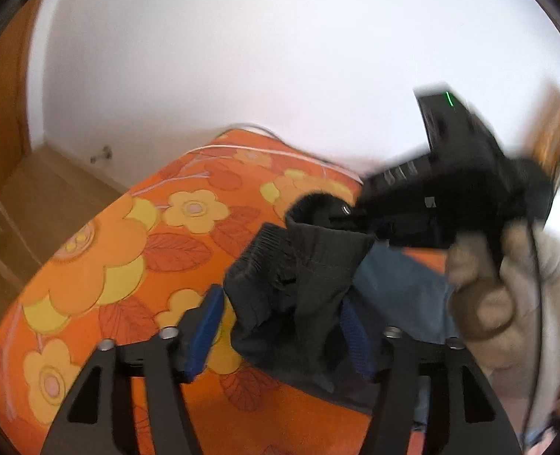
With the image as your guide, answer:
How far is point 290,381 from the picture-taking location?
12.0 cm

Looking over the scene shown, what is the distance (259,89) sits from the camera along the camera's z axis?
0.376 meters

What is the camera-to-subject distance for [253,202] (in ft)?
0.818

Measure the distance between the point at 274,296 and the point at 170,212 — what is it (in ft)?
0.442

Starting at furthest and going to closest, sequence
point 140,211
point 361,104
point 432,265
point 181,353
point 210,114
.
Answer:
1. point 210,114
2. point 361,104
3. point 432,265
4. point 140,211
5. point 181,353

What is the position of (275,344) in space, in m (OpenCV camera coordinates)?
(-0.003, 0.075, 0.132)

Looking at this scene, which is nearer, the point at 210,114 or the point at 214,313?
the point at 214,313

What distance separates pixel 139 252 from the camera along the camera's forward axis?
0.157 m

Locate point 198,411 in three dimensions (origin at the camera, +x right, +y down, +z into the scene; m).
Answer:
(-0.046, 0.104, 0.091)

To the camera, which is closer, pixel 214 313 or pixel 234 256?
pixel 214 313

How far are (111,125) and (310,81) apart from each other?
23.53 inches

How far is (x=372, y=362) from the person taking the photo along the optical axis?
6.3 centimetres

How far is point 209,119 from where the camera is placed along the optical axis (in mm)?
437

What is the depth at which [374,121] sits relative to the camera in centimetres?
35.6

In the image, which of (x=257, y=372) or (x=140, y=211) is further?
(x=140, y=211)

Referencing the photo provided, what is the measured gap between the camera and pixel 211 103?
414mm

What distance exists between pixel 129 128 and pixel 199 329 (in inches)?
25.90

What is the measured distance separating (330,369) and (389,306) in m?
0.090

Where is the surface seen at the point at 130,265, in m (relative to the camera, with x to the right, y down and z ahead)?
(-0.115, 0.030, 0.146)

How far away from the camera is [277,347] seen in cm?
13.2

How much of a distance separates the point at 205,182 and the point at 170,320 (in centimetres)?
16.6

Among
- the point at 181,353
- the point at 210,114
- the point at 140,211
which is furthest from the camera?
the point at 210,114

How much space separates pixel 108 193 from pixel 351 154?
76.1 cm
